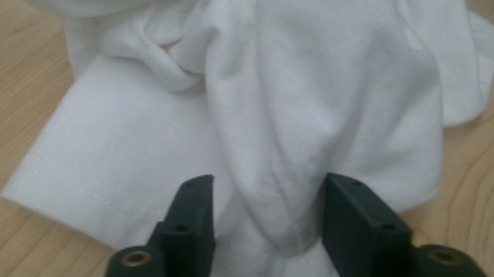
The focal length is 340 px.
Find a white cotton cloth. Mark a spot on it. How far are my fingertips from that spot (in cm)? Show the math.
Where the fingertips would meet: pixel (264, 204), depth ≈ 11.4 cm
White cotton cloth: pixel (264, 92), depth ≈ 9.4 cm
Forward = object depth − fingertip depth = 9.4 − 11.4 = -2.0 cm
Right of the fingertips ≈ -0.2 cm
Down from the fingertips ≈ -3.3 cm
Straight-line distance = √(forward² + right² + down²) = √((-2.0)² + (-0.2)² + (-3.3)²) = 3.9 cm
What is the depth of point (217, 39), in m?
0.102
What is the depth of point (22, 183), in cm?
12.8
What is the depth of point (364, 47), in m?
0.089
